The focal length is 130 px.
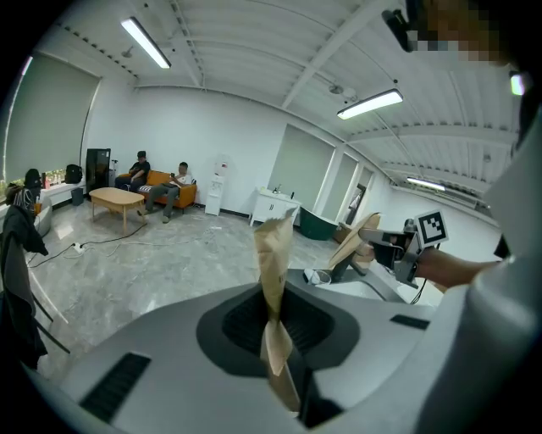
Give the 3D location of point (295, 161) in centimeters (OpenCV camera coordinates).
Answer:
(63.0, -145.2, 305.5)

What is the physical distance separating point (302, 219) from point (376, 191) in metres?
3.194

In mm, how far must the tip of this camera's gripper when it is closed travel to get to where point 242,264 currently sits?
1631

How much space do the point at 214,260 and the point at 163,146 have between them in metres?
2.869

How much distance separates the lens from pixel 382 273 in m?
2.383

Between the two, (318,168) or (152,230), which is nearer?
(152,230)

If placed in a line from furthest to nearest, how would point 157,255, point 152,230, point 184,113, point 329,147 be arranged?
1. point 329,147
2. point 184,113
3. point 152,230
4. point 157,255

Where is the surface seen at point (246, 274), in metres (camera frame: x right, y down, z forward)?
(-0.302, 0.671, 1.449)

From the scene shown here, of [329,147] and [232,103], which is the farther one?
[329,147]

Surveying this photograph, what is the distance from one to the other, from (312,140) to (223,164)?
2.292 meters

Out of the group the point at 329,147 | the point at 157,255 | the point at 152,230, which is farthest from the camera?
the point at 329,147

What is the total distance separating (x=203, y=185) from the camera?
2709 mm

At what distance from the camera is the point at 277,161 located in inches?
116.24

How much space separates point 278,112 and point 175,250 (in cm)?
338.5

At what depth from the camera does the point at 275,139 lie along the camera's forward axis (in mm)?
2711

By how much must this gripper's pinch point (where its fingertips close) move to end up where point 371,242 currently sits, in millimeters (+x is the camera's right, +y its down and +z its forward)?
(230, 5, 146)

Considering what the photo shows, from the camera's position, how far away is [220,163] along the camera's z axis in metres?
2.437

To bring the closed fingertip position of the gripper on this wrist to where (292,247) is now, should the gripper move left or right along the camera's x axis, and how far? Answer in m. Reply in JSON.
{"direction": "right", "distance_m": 0.414}

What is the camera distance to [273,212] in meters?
2.798

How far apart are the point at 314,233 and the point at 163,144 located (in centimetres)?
419.4

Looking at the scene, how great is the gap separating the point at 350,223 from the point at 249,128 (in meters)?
4.471

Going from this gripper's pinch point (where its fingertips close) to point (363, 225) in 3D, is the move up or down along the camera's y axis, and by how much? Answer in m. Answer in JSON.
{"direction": "up", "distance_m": 0.038}

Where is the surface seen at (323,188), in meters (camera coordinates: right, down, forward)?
(1.487, -0.859, 3.460)

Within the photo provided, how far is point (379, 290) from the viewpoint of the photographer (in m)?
0.551

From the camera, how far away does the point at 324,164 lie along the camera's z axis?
127.79 inches

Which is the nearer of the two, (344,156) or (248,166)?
(248,166)

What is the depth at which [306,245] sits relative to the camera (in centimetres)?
269.5
